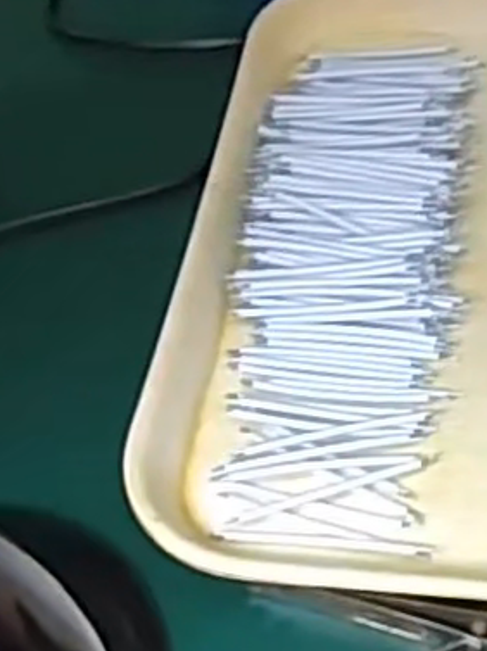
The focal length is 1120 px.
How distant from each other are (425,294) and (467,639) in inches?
5.25

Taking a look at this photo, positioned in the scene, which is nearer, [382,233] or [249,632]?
[249,632]

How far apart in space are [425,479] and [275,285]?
0.097m

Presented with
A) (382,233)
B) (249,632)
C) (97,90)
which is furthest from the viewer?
(97,90)

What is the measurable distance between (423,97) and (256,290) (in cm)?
11.6

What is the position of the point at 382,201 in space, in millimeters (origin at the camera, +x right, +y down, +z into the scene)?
(52, -45, 422)

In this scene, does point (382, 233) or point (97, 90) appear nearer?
point (382, 233)

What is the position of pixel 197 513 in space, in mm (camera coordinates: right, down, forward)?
(-15, 61, 360)

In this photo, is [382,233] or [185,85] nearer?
[382,233]

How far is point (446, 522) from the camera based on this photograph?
34.5 centimetres

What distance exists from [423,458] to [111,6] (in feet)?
1.019

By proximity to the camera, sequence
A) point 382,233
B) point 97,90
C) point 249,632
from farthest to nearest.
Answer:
point 97,90, point 382,233, point 249,632

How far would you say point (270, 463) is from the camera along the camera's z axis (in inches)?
14.44

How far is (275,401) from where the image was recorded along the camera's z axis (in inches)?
15.23

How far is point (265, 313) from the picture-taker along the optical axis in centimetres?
41.0

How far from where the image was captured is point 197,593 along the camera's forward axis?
34.6cm

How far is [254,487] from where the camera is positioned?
14.24 inches

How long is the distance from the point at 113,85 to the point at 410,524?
0.290m

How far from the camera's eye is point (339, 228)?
0.419 metres

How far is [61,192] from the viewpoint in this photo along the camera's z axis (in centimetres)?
50.8

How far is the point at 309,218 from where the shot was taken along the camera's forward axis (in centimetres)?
42.2

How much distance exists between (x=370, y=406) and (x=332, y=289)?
0.051m

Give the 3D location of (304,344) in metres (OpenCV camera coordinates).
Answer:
(0.022, 0.007, 0.401)
